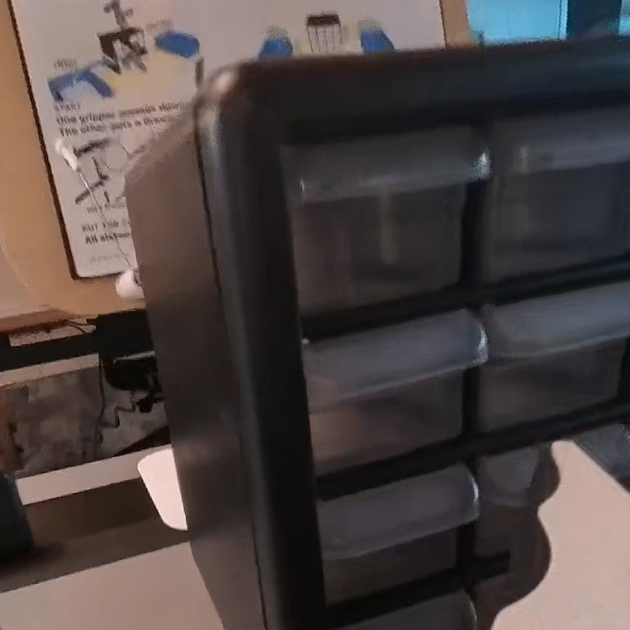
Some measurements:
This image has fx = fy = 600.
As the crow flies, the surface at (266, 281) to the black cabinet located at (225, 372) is 1.2 inches.
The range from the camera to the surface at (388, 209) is 6.5 inches.
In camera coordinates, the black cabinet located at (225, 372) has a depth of 6.2 inches.
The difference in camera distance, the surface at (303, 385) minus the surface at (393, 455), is -1.2 inches.
